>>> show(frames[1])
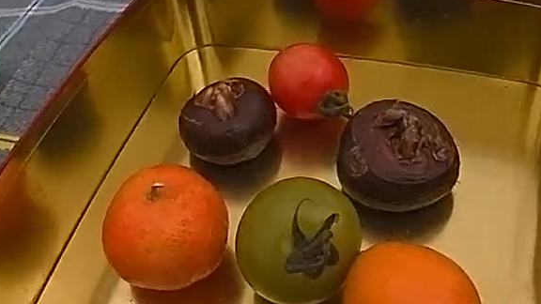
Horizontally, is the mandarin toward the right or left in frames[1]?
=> Left.
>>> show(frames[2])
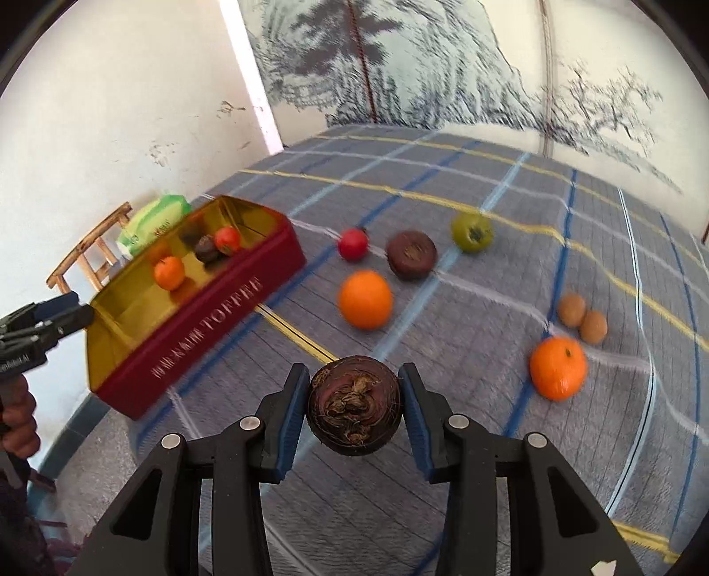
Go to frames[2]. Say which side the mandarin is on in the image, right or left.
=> Right.
